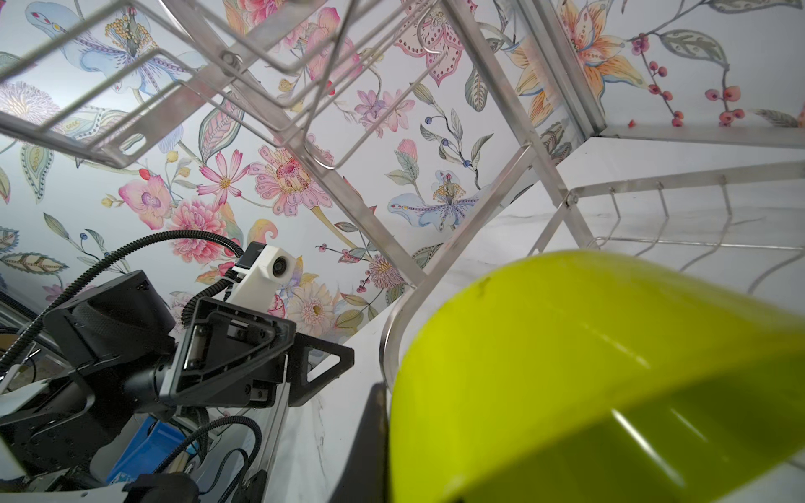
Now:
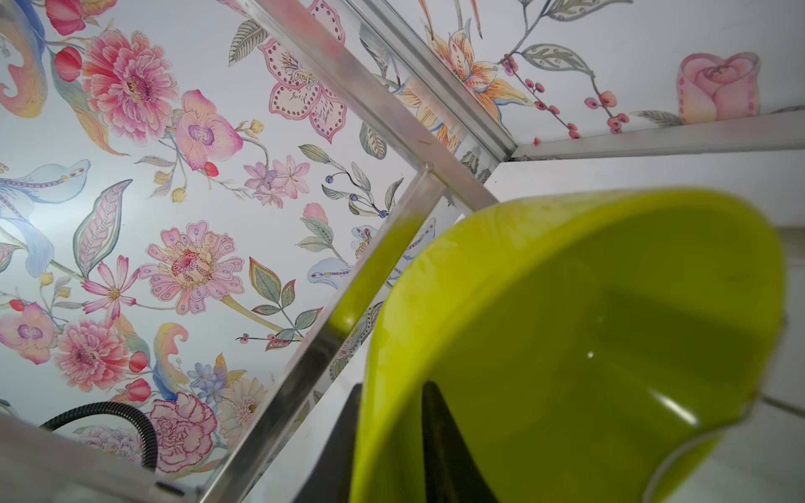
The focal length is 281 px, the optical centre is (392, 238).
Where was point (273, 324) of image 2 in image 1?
[350, 241]
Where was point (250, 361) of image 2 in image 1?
[323, 268]
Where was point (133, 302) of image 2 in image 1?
[239, 194]
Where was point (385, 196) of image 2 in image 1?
[472, 148]
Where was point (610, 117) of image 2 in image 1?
[725, 111]
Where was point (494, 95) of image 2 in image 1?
[606, 71]
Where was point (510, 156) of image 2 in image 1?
[597, 133]
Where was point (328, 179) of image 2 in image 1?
[428, 120]
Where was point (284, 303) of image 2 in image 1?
[363, 224]
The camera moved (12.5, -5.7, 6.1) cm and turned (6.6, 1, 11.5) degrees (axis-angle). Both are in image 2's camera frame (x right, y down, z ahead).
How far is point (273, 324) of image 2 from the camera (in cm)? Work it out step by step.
Match in image 1: (350, 241)
Lens distortion: small
With the camera's turn undone = (350, 241) rotated by (-6.6, -1, -11.5) degrees = (349, 282)
Disparity in x = 349 - 273 = 76 px
Pixels from centre = 349 - 392 = -43 px
Depth = (focal length * move right - pixels from centre * move ahead) / disparity = (281 * 12.5 - (-43) * 6.1) / 76 = (3512.5 - (-262.3)) / 76 = 3774.8 / 76 = 49.7 cm
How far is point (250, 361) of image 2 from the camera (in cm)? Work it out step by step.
Match in image 1: (323, 268)
Lens distortion: small
With the camera's turn undone = (323, 268) rotated by (-6.6, -1, -11.5) degrees = (327, 315)
Disparity in x = 327 - 250 = 77 px
Pixels from centre = 327 - 392 = -65 px
Depth = (focal length * move right - pixels from centre * move ahead) / disparity = (281 * 12.5 - (-65) * 6.1) / 77 = (3512.5 - (-396.5)) / 77 = 3909 / 77 = 50.8 cm
